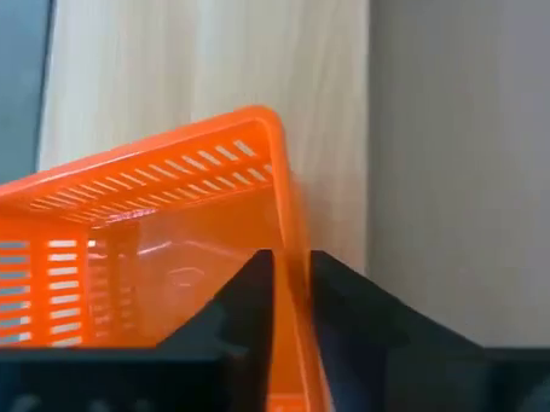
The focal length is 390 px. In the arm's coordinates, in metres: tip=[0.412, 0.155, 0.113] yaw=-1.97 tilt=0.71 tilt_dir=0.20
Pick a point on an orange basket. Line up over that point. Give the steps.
Orange basket: pixel (105, 243)
Where the gripper would land: (292, 266)
Error right in the picture ≈ -0.114 m
Error up in the picture ≈ 0.015 m
Picture right, in the arm's axes = (cos(yaw), sin(yaw)) = (cos(-1.97), sin(-1.97)) = (-0.389, -0.921)
Picture up, in the arm's axes = (-sin(yaw), cos(yaw)) = (0.921, -0.389)
Move = error right × picture right + error up × picture up = -0.114 × (-0.389, -0.921) + 0.015 × (0.921, -0.389) = (0.058, 0.099) m
New position = tip + move = (0.412, 0.155) + (0.058, 0.099) = (0.470, 0.254) m
Length of the move = √(0.058² + 0.099²) = 0.115 m
Lined up before moving (within 0.02 m)? 0.115 ≥ 0.02, so no
